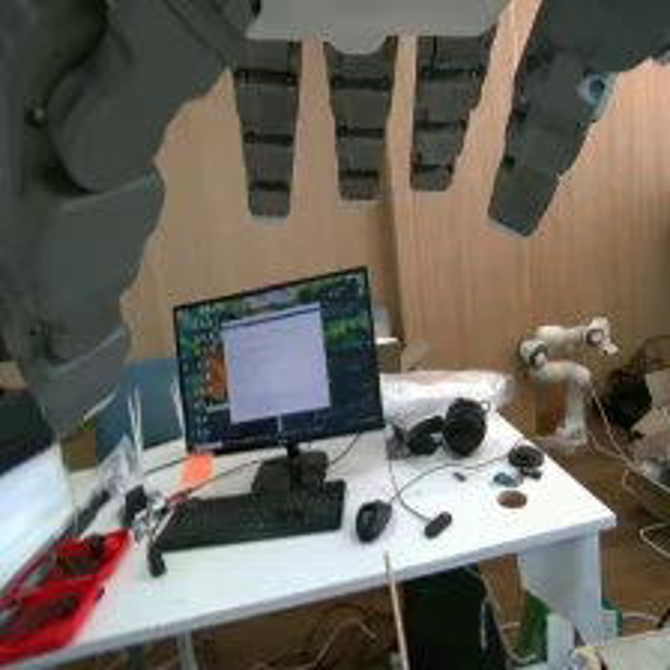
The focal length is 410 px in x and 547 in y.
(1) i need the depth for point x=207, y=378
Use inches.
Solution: Approximately 43.9 in
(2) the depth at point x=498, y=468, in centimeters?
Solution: Approximately 97.6 cm
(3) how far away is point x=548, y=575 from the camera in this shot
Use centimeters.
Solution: Approximately 79.7 cm
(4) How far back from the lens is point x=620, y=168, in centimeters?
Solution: Approximately 278.0 cm
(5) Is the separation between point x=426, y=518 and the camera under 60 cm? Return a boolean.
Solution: False
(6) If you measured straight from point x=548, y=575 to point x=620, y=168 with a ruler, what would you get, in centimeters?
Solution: Approximately 277.2 cm
